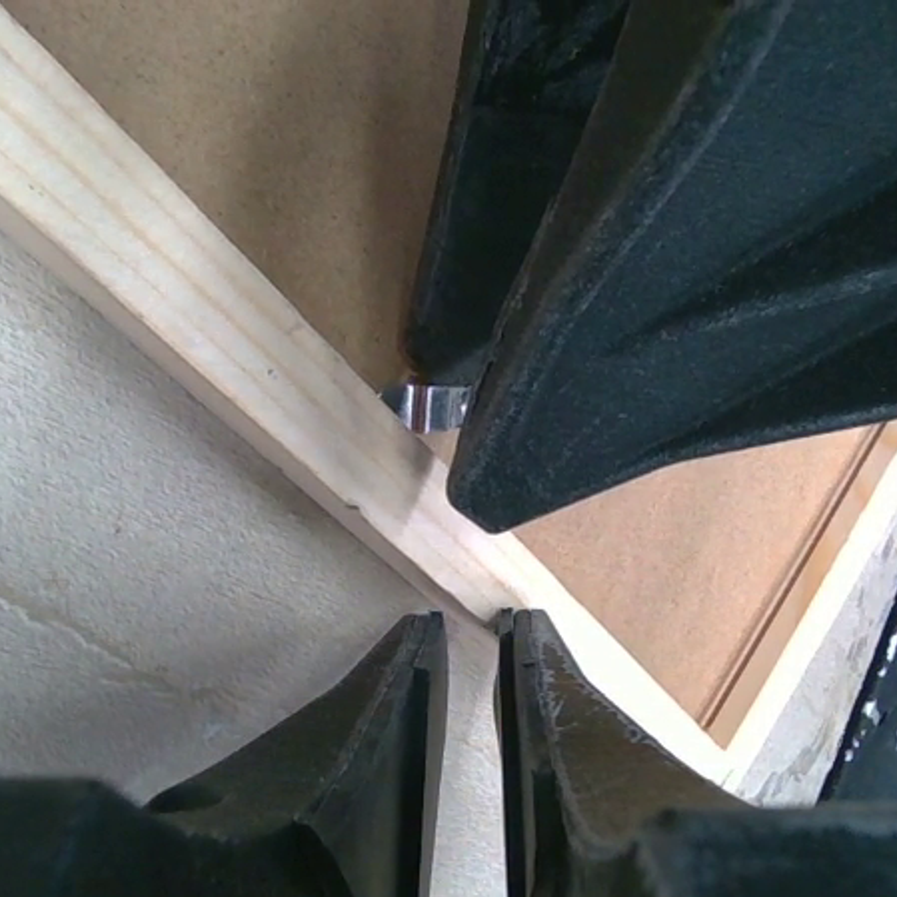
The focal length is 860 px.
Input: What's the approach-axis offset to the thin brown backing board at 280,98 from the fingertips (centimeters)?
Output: 3.4 centimeters.
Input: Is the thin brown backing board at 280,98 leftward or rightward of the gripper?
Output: Left.
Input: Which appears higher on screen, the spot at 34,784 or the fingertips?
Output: The fingertips.
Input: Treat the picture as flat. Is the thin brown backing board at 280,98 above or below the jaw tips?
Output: Above.
